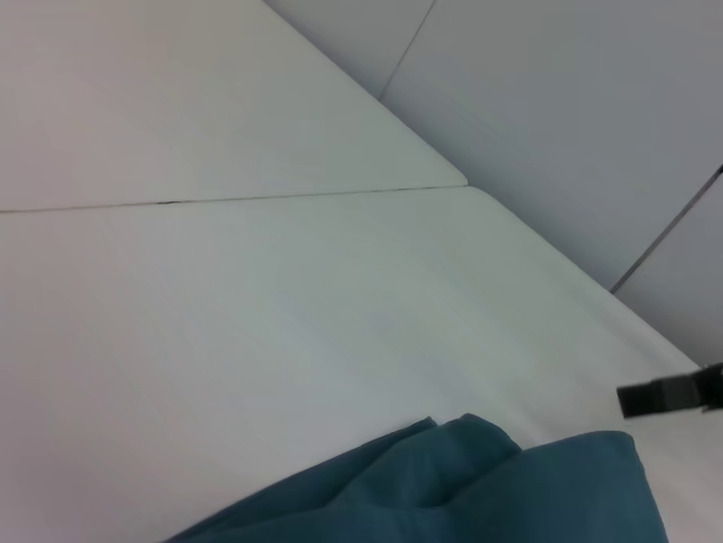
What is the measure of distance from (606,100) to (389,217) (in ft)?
1.071

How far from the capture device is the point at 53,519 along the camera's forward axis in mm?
246

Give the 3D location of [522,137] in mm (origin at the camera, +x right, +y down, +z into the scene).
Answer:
(203, -167, 831)

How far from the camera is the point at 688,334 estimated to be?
0.764 m

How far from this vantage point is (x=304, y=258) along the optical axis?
0.481 metres

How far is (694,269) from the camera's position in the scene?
0.750 metres

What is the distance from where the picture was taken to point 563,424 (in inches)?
18.95

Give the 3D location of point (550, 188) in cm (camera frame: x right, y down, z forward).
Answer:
(23.4, -10.4, 82.2)

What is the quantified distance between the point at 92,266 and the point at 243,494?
14.9 centimetres

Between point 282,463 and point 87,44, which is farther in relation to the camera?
point 87,44

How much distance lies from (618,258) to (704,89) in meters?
0.197

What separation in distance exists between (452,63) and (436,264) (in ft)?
1.245

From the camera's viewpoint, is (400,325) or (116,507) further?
(400,325)

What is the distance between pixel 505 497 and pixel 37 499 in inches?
7.20

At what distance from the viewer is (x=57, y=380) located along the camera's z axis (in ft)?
0.966

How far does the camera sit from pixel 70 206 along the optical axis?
39.5 centimetres

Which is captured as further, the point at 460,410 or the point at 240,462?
the point at 460,410

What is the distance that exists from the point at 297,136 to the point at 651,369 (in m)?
0.397

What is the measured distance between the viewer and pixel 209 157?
529 millimetres

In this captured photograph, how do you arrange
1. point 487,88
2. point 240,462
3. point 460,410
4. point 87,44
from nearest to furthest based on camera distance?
point 240,462 → point 460,410 → point 87,44 → point 487,88

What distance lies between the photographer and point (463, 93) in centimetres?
86.4

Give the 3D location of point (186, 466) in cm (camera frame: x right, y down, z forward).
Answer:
(-7.1, 8.1, 29.3)

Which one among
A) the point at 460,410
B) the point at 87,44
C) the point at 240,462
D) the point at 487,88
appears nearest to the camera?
the point at 240,462
